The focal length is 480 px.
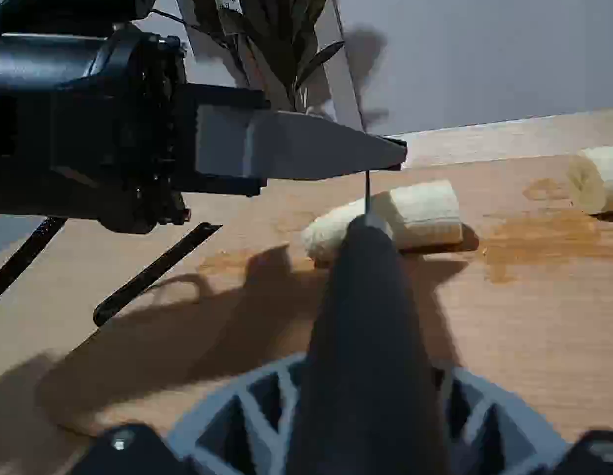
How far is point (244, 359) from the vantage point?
8.24 inches

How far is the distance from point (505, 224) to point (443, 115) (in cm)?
146.2

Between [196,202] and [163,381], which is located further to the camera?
[196,202]

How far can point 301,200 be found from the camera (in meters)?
0.361

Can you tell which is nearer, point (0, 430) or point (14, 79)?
point (14, 79)

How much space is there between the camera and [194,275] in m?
0.299

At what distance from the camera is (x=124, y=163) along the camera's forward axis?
0.166 m

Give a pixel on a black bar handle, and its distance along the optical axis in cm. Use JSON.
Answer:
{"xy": [145, 273], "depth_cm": 33.3}

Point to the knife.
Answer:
(366, 330)

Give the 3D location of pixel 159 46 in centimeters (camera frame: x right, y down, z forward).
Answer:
(-5.5, -7.0, 17.5)

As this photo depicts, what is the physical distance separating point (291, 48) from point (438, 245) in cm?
131.9

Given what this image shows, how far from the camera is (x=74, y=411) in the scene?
8.45 inches

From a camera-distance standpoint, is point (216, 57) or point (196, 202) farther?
point (216, 57)

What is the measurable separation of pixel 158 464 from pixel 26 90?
139 millimetres

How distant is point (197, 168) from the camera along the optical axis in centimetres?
17.5

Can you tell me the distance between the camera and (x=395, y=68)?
1.599 m

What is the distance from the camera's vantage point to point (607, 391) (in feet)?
0.440

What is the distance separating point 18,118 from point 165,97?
0.162 ft

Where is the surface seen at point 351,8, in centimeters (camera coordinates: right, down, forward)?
(14.3, -77.8, 156.7)
